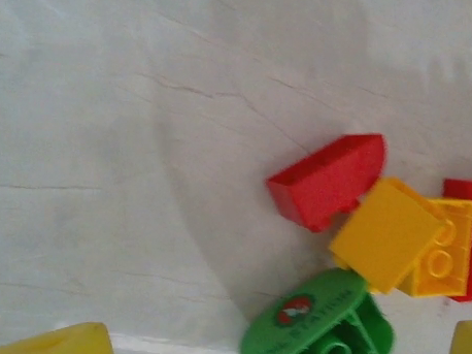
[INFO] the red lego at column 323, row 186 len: 5cm
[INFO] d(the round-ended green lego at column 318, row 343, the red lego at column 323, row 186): 6cm
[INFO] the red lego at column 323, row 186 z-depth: 16cm
